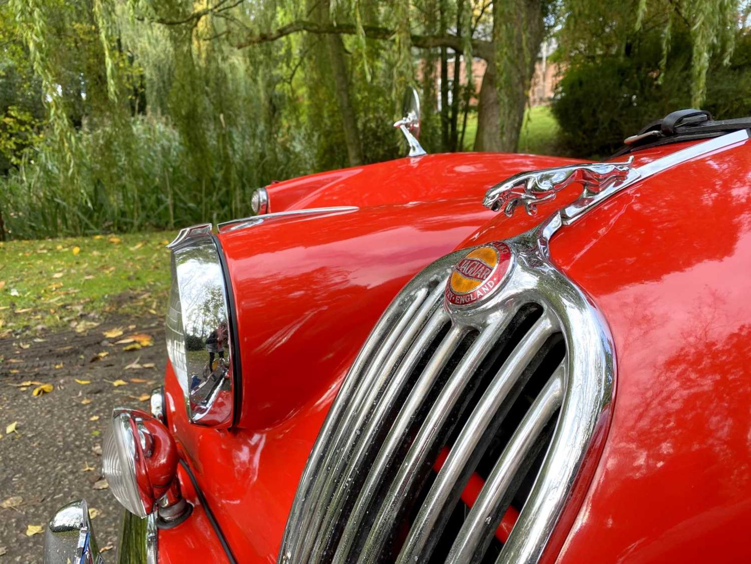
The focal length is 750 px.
the orange and red enamel badge @ column 478, row 273 camera distance (mm) = 554
the orange and red enamel badge @ column 478, row 273 length (mm) = 62
the front turn signal lamp @ column 142, row 465 end-to-end length (mm) = 114
the leaping jaguar hood ornament @ column 554, row 183 z distance from camera (mm) = 554
